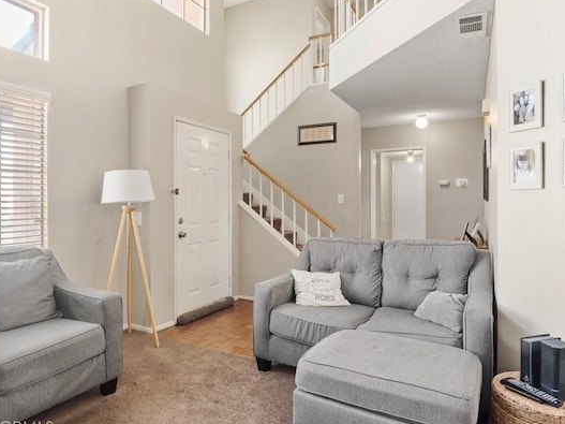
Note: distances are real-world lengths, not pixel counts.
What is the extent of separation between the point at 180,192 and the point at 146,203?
0.41 metres

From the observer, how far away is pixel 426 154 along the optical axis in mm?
6105

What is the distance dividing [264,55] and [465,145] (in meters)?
3.61

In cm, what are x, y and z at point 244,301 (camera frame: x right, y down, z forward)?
(-45, 107, 474)

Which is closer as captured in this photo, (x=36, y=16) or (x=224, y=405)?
(x=224, y=405)

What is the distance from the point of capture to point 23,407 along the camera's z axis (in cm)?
194

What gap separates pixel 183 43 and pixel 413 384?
13.6ft

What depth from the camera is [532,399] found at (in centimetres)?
185

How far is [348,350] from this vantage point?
6.69 feet

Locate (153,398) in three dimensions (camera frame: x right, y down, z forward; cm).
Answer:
(-78, 113, 237)

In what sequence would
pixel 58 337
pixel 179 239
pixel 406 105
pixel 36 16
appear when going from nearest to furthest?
pixel 58 337 → pixel 36 16 → pixel 179 239 → pixel 406 105

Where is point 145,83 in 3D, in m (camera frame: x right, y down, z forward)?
(-1.33, -1.25, 3.76)

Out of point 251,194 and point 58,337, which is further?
point 251,194

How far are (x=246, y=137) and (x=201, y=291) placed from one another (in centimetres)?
289

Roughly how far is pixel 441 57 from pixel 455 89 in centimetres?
109

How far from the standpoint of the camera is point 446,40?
10.1 feet

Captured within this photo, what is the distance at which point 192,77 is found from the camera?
15.0ft

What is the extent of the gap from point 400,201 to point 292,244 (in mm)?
3299

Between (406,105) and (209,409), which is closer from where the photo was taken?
(209,409)

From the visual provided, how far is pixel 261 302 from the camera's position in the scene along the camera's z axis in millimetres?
2782

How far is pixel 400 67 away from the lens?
3656mm

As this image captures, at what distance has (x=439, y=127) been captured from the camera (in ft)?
19.8

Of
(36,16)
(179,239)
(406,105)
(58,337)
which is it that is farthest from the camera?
(406,105)
